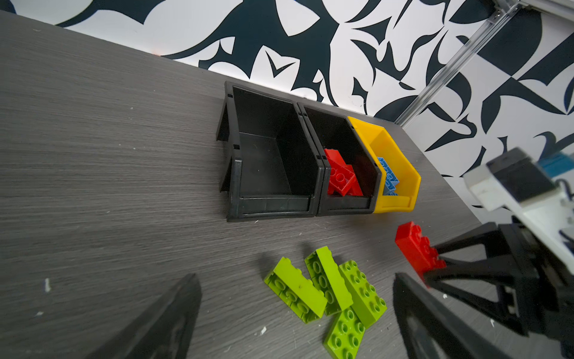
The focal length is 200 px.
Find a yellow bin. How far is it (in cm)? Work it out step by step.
Position in the image: (379, 144)
Edge pixels: (378, 126), (401, 211)
Size in the image = sqrt((401 - 378)^2 + (211 - 126)^2) = 88 px
Physical size ≈ 18.7 cm
Distance = focal length * physical size / size in the image = 200 * 18.7 / 88 = 42.5 cm
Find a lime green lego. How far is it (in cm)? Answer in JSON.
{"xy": [327, 279], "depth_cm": 23.6}
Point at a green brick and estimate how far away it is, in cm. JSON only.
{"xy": [369, 307], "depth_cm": 22.8}
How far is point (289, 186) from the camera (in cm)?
32.8
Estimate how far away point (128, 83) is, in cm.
31.7
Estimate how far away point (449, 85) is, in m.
0.731
